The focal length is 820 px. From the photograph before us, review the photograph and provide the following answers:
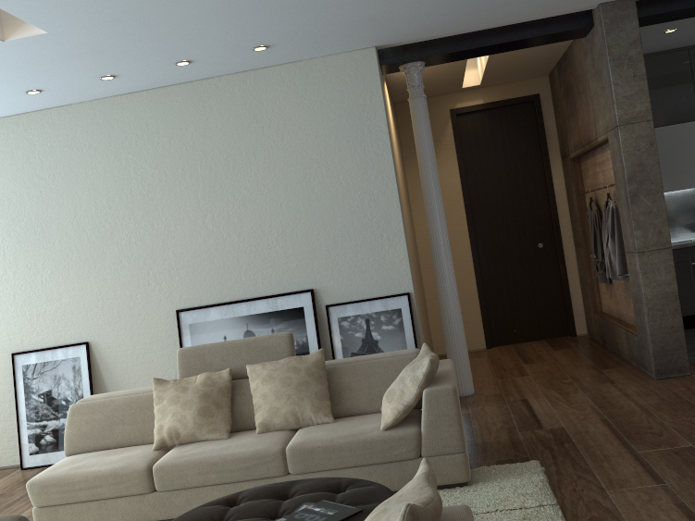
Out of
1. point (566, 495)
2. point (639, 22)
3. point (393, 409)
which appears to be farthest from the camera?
point (639, 22)

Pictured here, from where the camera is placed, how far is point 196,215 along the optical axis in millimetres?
6867

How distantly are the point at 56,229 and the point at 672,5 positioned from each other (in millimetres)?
5421

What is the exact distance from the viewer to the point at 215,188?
6843mm

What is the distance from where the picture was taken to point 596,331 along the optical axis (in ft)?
29.0

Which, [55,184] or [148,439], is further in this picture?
[55,184]

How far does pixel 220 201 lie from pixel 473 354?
12.6ft

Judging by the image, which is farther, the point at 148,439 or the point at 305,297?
the point at 305,297

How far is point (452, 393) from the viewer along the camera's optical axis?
4483 millimetres

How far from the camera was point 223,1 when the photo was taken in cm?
493

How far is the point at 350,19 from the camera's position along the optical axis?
578cm

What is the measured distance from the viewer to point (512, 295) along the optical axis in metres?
9.58

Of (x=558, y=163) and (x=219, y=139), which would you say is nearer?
(x=219, y=139)

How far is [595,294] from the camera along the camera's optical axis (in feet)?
29.1

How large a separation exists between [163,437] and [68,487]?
0.61 metres

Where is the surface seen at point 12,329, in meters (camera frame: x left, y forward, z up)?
(2.90, 7.07, -0.60)

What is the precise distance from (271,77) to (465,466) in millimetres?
3703

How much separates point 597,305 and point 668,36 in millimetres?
2840

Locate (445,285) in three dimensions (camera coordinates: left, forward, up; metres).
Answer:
(-0.85, 7.07, -0.22)

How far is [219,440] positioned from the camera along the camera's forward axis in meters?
4.98

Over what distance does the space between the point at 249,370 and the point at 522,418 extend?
2.08 metres

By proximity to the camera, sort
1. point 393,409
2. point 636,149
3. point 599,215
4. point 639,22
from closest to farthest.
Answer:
1. point 393,409
2. point 636,149
3. point 639,22
4. point 599,215

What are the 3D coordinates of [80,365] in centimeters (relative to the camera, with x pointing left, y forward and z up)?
(228, 697, -89)
